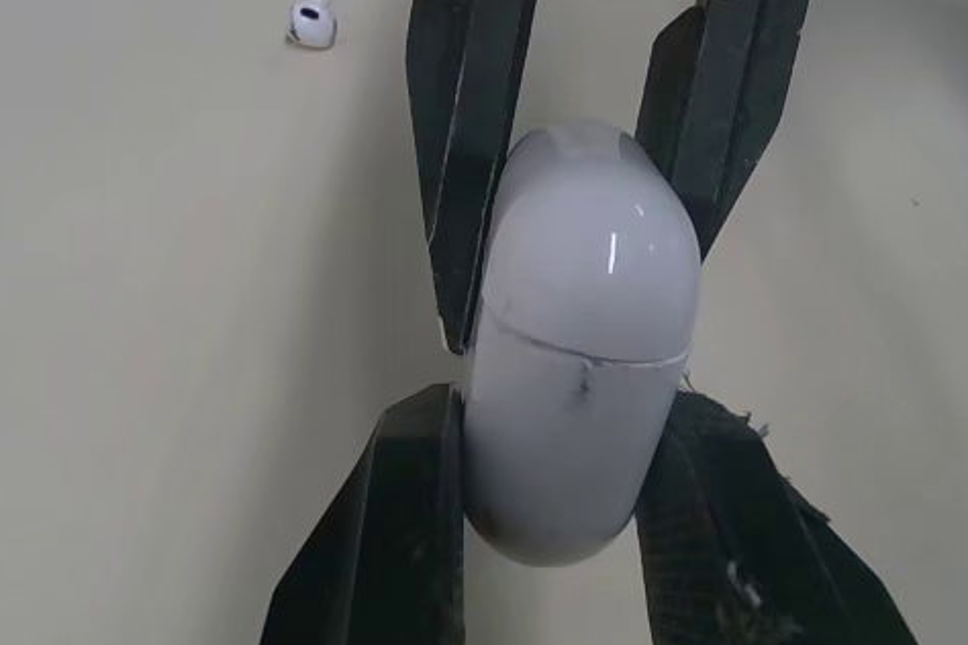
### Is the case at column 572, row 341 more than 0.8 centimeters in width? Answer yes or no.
yes

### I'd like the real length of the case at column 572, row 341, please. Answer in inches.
1.8 inches

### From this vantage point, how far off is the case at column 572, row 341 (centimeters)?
6.9 centimeters

